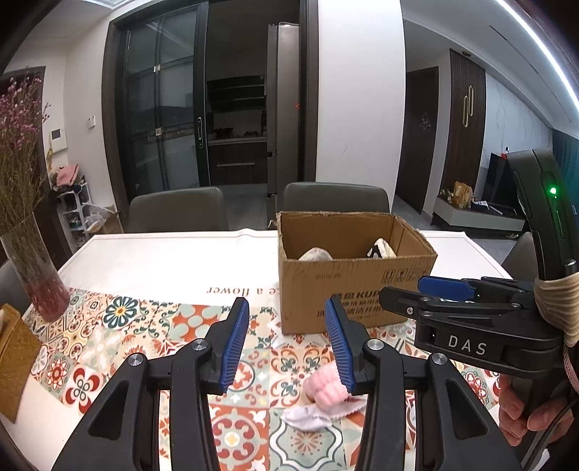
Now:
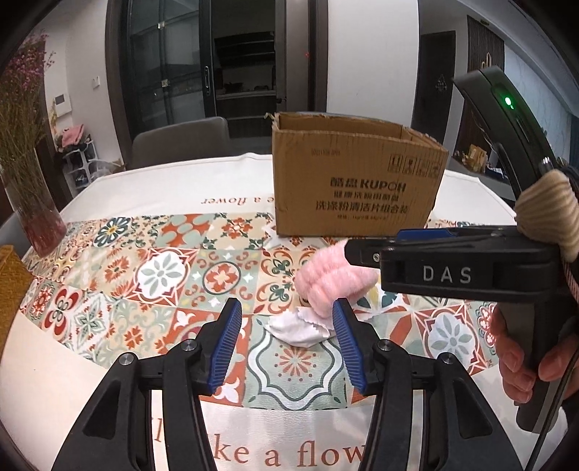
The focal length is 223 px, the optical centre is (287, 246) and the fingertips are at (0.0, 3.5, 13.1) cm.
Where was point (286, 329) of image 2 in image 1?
[298, 420]
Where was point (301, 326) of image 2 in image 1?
[309, 418]
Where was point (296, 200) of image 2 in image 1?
[300, 310]
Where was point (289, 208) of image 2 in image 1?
[293, 316]
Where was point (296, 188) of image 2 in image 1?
[301, 303]
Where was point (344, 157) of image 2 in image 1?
[344, 278]
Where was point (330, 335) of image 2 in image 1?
[332, 423]
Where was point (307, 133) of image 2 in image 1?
[312, 261]
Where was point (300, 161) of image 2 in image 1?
[305, 284]
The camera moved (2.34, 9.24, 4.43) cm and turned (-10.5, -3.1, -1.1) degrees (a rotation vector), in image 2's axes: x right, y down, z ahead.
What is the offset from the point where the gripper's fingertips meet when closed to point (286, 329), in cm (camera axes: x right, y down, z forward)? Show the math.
Same point in image 1: (298, 420)
Lens distortion: too large to triangulate
Depth: about 20.3 cm
Right of the camera: about -0.1 cm
Down from the camera: about 7.9 cm
Offset = (right, down, depth) - fingertips = (-0.1, 7.9, 20.3) - (0.0, 3.5, 13.1) = (-0.1, 4.4, 7.2) cm
Between the fingers? no
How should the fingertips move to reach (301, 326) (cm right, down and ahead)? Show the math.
Same point in image 1: (309, 418)
Lens distortion: too large to triangulate
Depth: about 19.8 cm
Right of the camera: about 1.3 cm
Down from the camera: about 7.4 cm
Offset = (right, down, depth) - fingertips = (1.3, 7.4, 19.8) - (0.0, 3.5, 13.1) = (1.3, 3.9, 6.7) cm
Between the fingers? no
